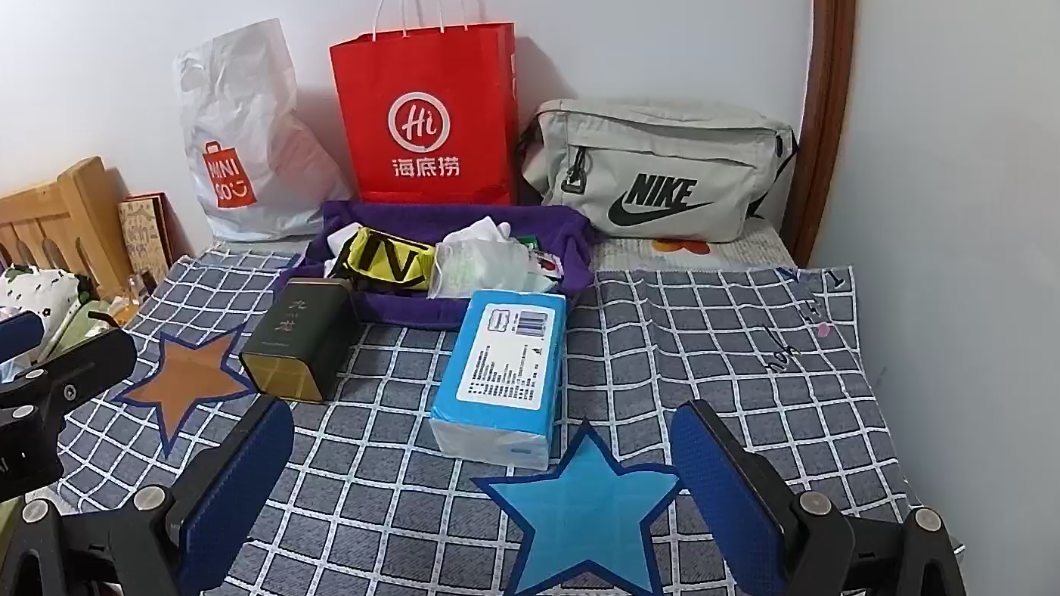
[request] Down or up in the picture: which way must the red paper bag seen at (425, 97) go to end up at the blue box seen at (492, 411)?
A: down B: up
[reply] A: down
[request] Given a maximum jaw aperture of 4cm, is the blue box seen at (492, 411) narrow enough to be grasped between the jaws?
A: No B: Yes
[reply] A: No
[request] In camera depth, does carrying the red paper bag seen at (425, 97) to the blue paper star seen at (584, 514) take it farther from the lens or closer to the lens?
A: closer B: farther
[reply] A: closer
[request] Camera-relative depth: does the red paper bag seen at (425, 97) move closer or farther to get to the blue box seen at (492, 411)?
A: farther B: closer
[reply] B: closer
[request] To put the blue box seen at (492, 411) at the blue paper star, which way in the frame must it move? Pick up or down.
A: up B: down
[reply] B: down
